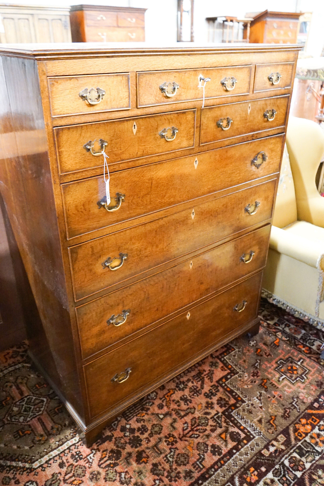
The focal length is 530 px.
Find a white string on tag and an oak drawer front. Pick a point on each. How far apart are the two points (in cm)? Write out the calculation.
White string on tag: at (104, 177), depth ≈ 177.1 cm
Oak drawer front: at (166, 183), depth ≈ 196.3 cm
Gap in the image plane ≈ 21.1 cm
Depth gap = 196.3 - 177.1 = 19.2 cm
Distance = sqrt(gap in the image plane^2 + depth gap^2) = sqrt(21.1^2 + 19.2^2) = 28.5 cm
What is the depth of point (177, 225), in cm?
207.8
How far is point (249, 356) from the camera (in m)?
2.683
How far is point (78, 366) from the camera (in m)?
2.002
